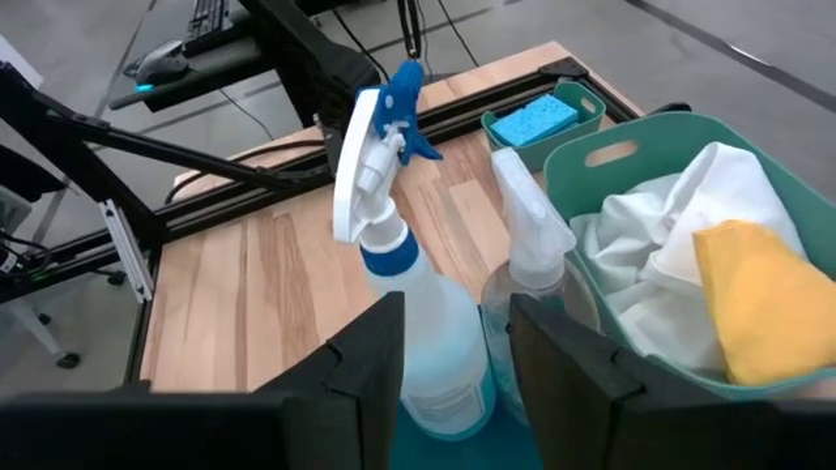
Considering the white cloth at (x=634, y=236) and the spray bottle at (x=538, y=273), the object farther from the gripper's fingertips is the white cloth.
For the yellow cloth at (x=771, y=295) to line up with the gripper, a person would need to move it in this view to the left.
